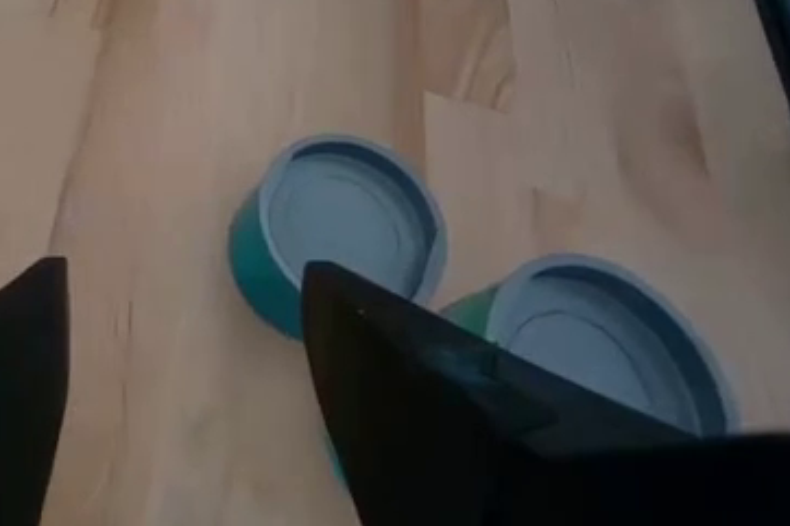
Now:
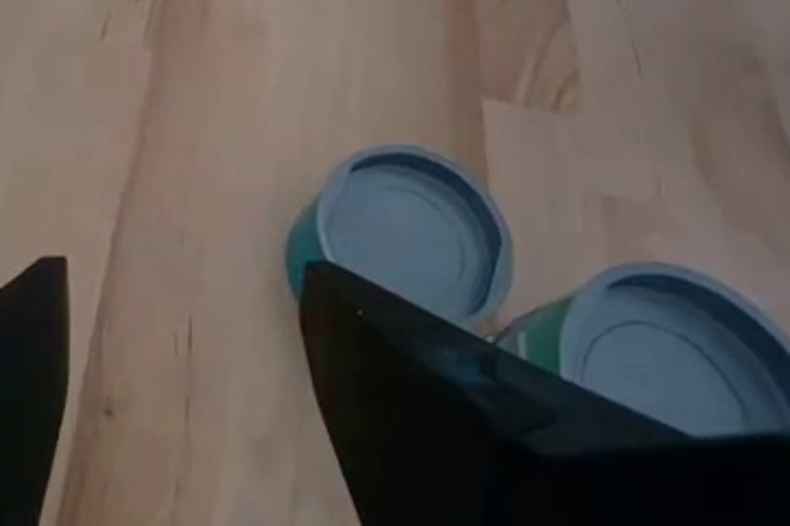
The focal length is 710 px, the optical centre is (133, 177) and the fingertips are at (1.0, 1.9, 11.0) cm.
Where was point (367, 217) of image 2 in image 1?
[307, 204]
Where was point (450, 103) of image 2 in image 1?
[392, 96]
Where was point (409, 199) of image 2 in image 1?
[348, 188]
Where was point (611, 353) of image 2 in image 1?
[533, 341]
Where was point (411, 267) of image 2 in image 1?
[350, 255]
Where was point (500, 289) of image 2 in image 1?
[433, 277]
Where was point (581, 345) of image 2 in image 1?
[506, 333]
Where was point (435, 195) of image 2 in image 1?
[373, 184]
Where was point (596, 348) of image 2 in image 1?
[520, 335]
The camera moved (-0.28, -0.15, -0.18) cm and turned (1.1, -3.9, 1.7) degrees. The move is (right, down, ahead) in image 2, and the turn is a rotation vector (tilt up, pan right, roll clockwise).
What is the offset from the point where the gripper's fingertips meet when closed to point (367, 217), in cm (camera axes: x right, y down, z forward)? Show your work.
Match in image 1: (307, 204)
Lens distortion: small
Without the rotation = (307, 204) rotated by (-1.1, 3.9, -1.7) degrees = (360, 212)
Parallax in x = 360 - 367 = -7 px, too small to triangulate
Estimated depth ~ 23.4 cm
Right of the camera = (x - centre x) * depth / focal length = (367 - 133) * 23.4 / 710 = 7.7 cm
Down from the camera = (y - centre y) * depth / focal length = (217 - 177) * 23.4 / 710 = 1.3 cm
From the fingertips = (right, down, depth) - fingertips = (7.7, 1.3, 23.4) - (1.0, 1.9, 11.0) = (6.7, -0.6, 12.4) cm
Would the fingertips close on that exact spot? no
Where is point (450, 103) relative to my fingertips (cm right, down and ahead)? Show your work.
Match in image 1: (392, 96)
Lens distortion: small
Without the rotation = (392, 96) rotated by (-1.1, 3.9, -1.7) degrees = (445, 99)
Parallax in x = 445 - 450 = -5 px, too small to triangulate
Estimated depth ~ 29.5 cm
Right of the camera = (x - centre x) * depth / focal length = (450 - 133) * 29.5 / 710 = 13.2 cm
Down from the camera = (y - centre y) * depth / focal length = (103 - 177) * 29.5 / 710 = -3.1 cm
From the fingertips = (right, down, depth) - fingertips = (13.2, -3.1, 29.5) - (1.0, 1.9, 11.0) = (12.2, -5.0, 18.5) cm
Would the fingertips close on that exact spot? no
